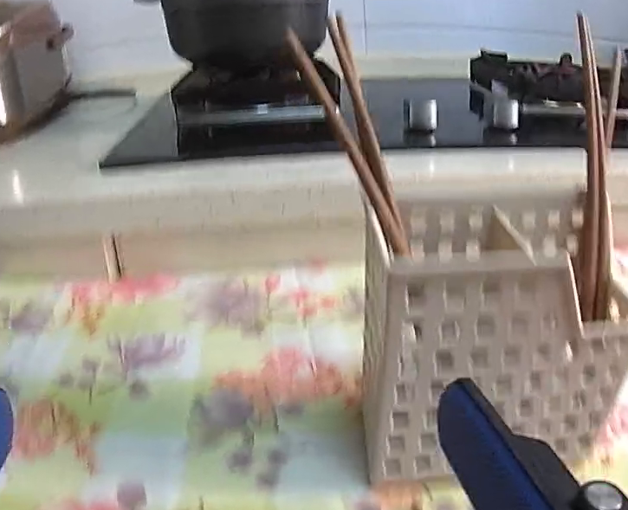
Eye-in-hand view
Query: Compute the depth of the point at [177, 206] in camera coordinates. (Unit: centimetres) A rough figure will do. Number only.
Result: 46
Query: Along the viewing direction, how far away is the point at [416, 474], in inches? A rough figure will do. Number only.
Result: 11
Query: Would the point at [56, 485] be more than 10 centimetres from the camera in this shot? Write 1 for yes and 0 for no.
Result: 1
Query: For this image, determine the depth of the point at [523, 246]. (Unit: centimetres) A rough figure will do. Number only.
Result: 26
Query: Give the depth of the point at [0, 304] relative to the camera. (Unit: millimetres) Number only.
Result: 462
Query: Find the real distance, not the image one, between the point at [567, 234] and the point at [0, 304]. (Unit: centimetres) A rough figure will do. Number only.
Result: 49
